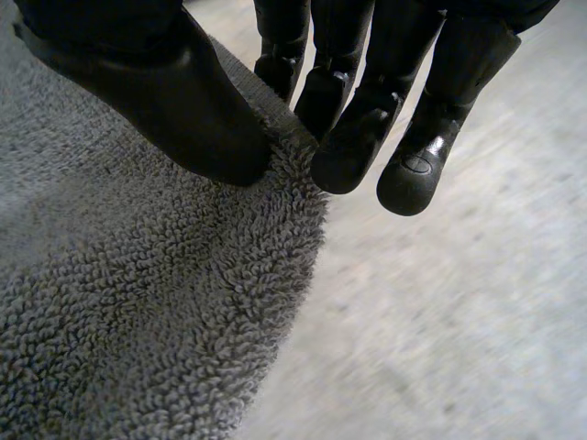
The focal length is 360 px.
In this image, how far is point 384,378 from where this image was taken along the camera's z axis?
0.477m

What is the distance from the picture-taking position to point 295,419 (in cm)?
44.5

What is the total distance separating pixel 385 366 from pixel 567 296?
0.315m

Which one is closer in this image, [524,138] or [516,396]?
[516,396]

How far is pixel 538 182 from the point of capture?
648 millimetres

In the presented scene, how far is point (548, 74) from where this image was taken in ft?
2.594

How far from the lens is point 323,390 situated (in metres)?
0.464

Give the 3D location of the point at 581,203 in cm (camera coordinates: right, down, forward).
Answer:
(51.4, -2.3, 63.2)

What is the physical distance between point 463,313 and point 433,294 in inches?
1.94

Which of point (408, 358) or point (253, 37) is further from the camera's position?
point (253, 37)

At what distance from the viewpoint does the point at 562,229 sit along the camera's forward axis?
0.605 meters

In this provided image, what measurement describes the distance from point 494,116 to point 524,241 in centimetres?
27.3

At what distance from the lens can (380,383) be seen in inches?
18.64

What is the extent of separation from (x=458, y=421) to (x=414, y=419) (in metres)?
0.058

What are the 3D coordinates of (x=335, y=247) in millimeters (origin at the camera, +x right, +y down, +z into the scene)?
(70, 47, 566)

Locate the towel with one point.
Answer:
[138, 313]

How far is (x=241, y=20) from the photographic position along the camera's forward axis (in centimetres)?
80.9

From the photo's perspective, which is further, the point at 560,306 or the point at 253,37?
the point at 253,37
